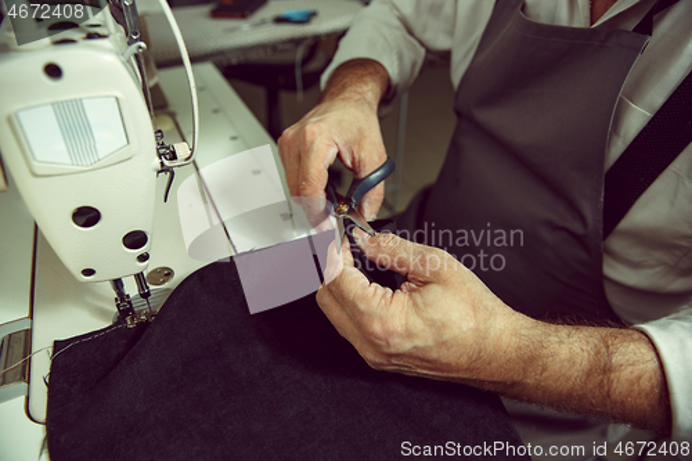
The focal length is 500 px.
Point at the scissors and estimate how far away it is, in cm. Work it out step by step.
Position in the image: (280, 20)
Opposite edges: (226, 29), (316, 13)
Size in pixels = √((316 - 226)² + (29 - 13)²) = 91 px
Real size ≈ 18.0 cm
Distance from the camera = focal length × real size / size in pixels = 500 × 18.0 / 91 = 98.9 cm
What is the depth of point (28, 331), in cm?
37.4
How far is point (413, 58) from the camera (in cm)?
65.2
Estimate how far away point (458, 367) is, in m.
0.353
